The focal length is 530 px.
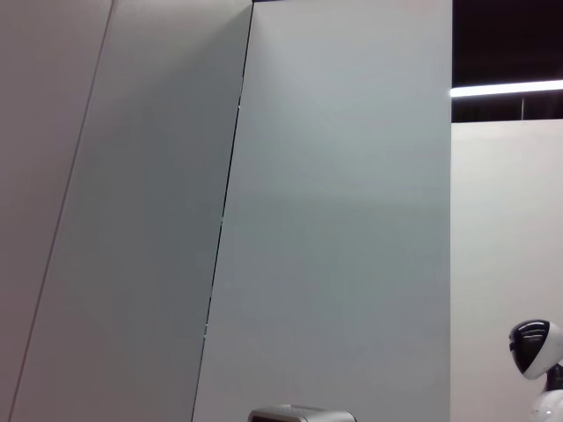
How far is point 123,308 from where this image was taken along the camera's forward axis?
2.272ft

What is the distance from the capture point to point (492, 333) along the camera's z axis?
269.0 centimetres

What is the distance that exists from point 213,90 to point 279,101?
0.148m

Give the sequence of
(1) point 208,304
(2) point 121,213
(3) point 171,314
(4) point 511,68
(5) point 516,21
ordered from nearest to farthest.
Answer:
(2) point 121,213 → (3) point 171,314 → (1) point 208,304 → (5) point 516,21 → (4) point 511,68

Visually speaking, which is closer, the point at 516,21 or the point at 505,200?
the point at 505,200

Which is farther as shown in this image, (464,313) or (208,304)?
(464,313)

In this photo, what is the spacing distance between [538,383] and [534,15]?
229.8 cm

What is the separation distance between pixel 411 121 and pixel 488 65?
343.2 cm

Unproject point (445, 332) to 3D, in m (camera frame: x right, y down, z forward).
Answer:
(0.261, 0.184, 0.830)

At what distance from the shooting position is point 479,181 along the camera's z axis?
9.821ft

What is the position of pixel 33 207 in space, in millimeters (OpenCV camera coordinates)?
(-246, -6, 550)

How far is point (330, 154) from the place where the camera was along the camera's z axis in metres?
0.975

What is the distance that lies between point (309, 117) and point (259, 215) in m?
0.211

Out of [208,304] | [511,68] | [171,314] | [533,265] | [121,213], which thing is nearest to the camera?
[121,213]

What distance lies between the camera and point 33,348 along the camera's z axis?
0.548m

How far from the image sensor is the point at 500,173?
2.979m

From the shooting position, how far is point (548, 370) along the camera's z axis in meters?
1.912

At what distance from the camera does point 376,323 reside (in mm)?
858

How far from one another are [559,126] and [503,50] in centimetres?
104.9

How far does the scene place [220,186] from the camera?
0.980 metres

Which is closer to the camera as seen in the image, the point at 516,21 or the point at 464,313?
the point at 464,313

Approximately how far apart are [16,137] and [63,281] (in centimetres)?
16.2

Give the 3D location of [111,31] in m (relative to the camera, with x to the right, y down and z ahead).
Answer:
(-0.205, -0.228, 0.674)
